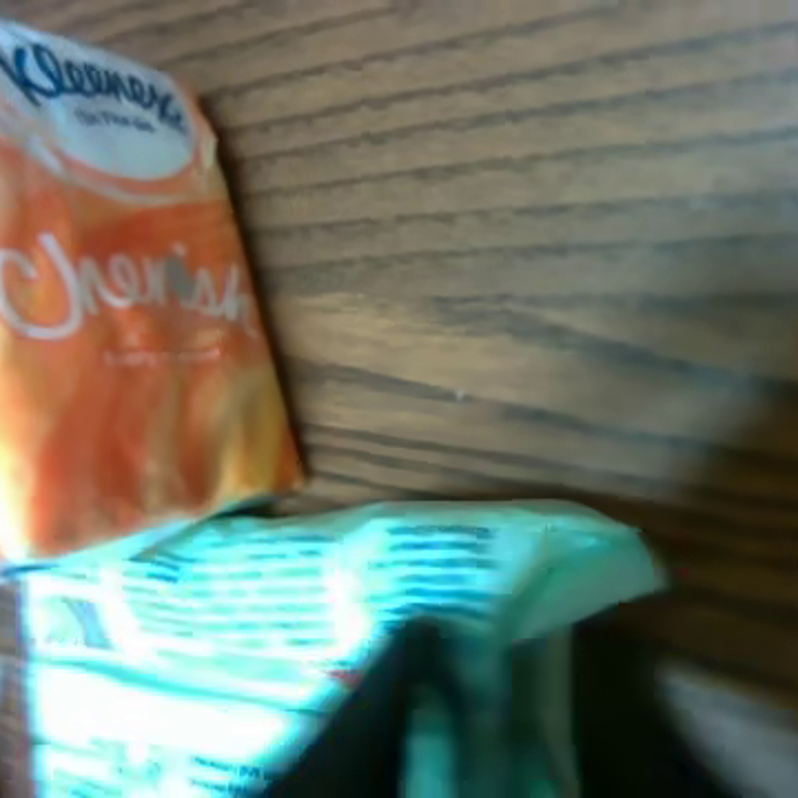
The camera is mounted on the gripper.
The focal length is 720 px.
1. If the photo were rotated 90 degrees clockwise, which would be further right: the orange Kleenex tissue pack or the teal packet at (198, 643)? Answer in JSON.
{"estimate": "the orange Kleenex tissue pack"}
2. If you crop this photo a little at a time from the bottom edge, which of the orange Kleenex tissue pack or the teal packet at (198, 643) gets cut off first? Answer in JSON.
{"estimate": "the teal packet"}
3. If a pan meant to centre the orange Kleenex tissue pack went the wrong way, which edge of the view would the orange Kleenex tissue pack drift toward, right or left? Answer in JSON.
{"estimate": "left"}
